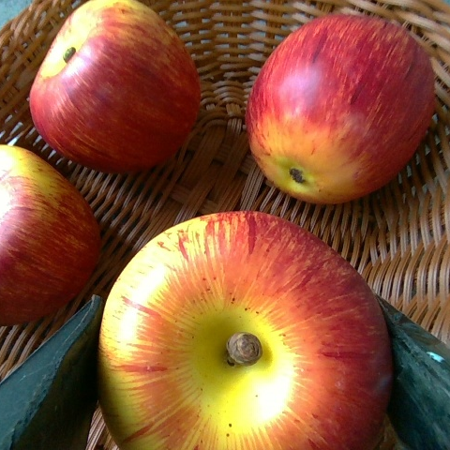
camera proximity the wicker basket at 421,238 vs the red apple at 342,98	the red apple
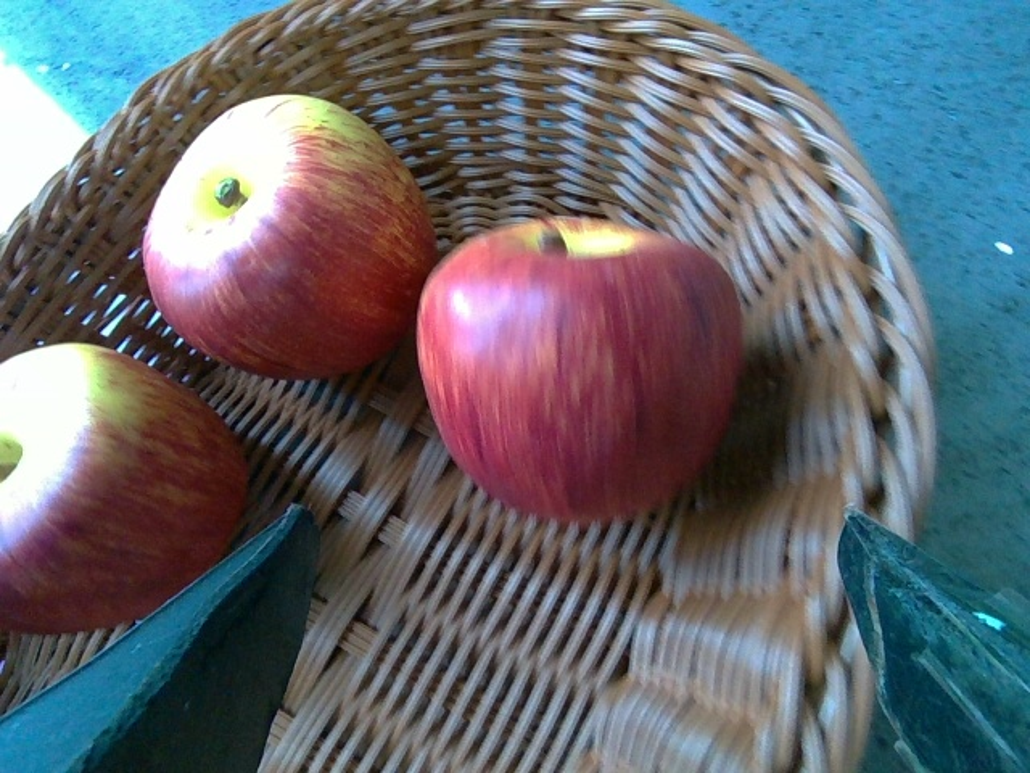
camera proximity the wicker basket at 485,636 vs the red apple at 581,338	the red apple
